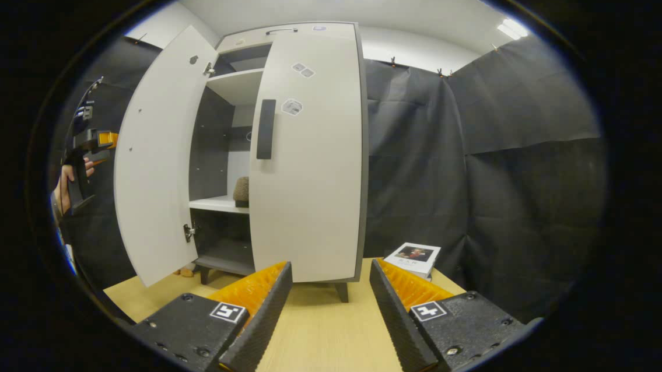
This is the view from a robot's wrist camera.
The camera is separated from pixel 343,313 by 402 mm.
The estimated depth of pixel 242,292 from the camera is 87 mm.
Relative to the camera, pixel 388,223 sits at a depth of 1003 mm.
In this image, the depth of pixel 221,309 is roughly 57 mm.
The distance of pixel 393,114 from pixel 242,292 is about 1137 mm.
